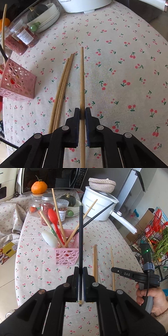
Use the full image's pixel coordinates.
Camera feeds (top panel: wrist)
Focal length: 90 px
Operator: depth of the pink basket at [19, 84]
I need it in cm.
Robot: 16.5
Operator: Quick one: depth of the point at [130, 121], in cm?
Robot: 12.5
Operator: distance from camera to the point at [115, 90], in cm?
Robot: 15.1
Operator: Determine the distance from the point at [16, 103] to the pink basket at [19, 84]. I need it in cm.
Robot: 10.7
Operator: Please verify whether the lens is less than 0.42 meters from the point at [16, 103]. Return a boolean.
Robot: True
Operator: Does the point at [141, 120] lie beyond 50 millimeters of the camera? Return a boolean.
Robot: True
